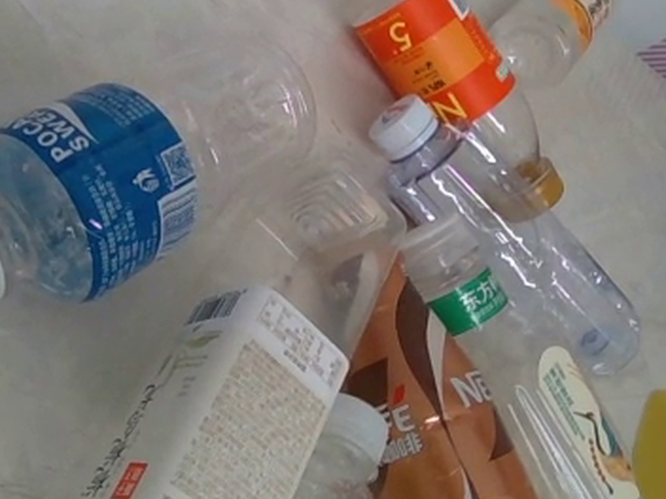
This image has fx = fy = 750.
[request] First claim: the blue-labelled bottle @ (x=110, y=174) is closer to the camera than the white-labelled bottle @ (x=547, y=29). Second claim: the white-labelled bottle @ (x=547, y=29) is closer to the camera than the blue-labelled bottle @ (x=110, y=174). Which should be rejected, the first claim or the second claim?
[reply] The second claim
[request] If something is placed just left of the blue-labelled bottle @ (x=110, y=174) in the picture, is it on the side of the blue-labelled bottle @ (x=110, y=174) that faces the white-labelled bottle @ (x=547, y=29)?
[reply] No
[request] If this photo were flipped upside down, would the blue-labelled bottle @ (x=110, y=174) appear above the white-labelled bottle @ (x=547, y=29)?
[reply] Yes
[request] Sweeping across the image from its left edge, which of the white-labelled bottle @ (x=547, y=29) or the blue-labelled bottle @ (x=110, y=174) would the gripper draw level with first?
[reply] The blue-labelled bottle
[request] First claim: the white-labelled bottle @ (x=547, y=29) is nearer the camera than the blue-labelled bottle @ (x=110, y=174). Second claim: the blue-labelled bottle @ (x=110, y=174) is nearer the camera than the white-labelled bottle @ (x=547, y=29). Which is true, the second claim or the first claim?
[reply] The second claim
